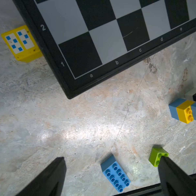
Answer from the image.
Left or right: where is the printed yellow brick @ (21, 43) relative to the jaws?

left

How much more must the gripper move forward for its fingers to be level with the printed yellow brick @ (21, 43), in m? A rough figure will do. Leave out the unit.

0.08

